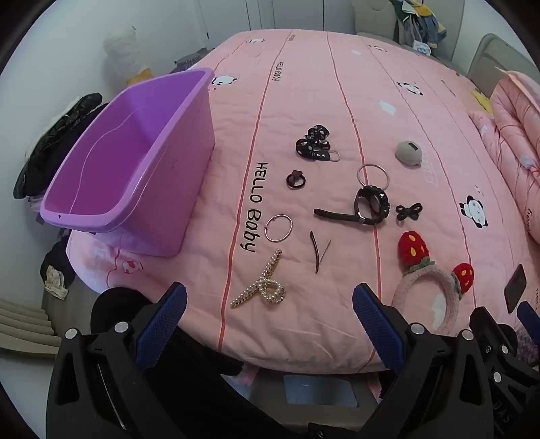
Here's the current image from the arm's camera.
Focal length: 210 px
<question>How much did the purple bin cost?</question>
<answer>The photo doesn't show what the bin cost, so I can't tell.</answer>
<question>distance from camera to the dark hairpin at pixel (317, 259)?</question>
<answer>Looking through the camera, the dark hairpin at pixel (317, 259) is about 12.8 inches away.</answer>
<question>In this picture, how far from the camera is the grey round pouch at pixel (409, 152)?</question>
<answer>The distance between the camera and the grey round pouch at pixel (409, 152) comes out to 14.7 inches.</answer>
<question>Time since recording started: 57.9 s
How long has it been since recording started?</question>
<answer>It has been 57.9 s since recording started.</answer>
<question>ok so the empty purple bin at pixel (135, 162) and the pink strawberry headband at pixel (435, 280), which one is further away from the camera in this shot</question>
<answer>In this photo, of the empty purple bin at pixel (135, 162) and the pink strawberry headband at pixel (435, 280), the more distant one is the empty purple bin.</answer>
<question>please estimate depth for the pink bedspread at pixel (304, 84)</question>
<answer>The distance from the camera to the pink bedspread at pixel (304, 84) is 22.2 inches.</answer>
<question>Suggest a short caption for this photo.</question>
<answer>Hair accessories beside a purple bin</answer>
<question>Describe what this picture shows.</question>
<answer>A gripper's view looks over a pink sheet printed with pandas and the words "HELLO Baby", with hair ties, hoops, a beaded item and a red-decorated headband spread out beside an empty purple bin.</answer>
